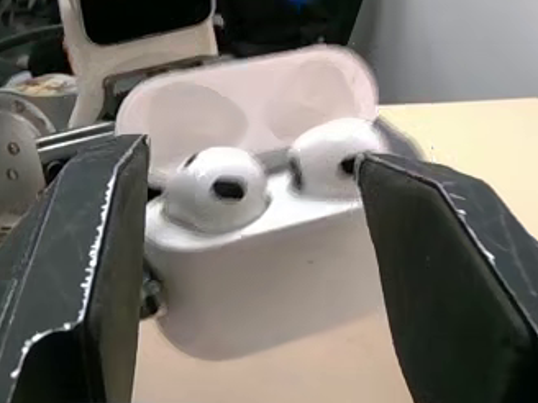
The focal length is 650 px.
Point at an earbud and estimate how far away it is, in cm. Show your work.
Location: (215, 192)
Endpoints: (164, 190), (266, 190)
Span in pixels = 266 - 164 = 102 px
Real span ≈ 2.4 cm
Depth = focal length · real span / span in pixels = 650 · 2.4 / 102 = 15.3 cm
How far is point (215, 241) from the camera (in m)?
0.14
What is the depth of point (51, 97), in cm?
25.9
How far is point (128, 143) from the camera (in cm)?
8.6
